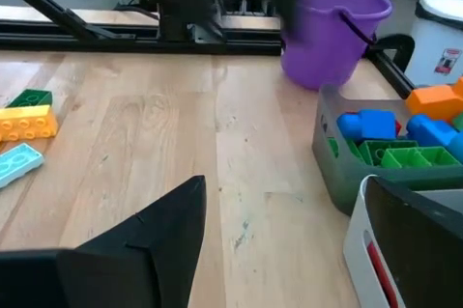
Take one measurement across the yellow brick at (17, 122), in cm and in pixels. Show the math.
Actual span: about 3.5 cm
Opposite edges: (17, 107), (19, 138)
Span in the image = sqrt((19 - 17)^2 + (138 - 107)^2) = 31 px
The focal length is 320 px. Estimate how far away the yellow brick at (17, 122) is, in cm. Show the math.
Depth = focal length * actual span / span in the image = 320 * 3.5 / 31 = 36.1 cm
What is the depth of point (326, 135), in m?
0.330
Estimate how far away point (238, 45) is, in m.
0.547
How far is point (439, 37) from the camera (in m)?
1.754
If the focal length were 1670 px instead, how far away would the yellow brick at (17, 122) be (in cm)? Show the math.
Depth = focal length * actual span / span in the image = 1670 * 3.5 / 31 = 188.5 cm
